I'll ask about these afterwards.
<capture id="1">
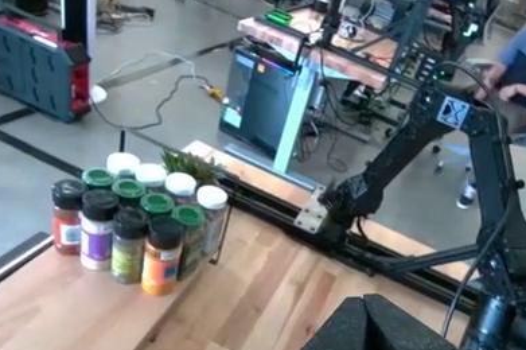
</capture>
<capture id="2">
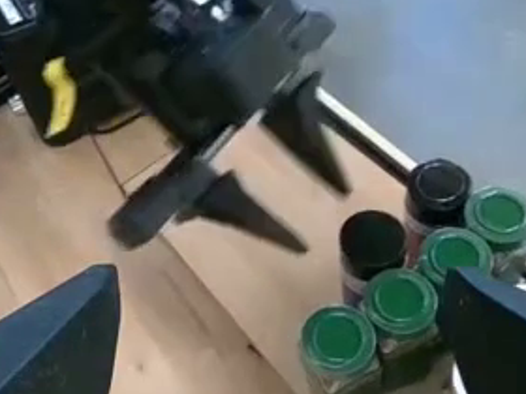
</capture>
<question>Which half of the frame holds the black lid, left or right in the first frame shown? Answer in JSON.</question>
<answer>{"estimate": "left"}</answer>
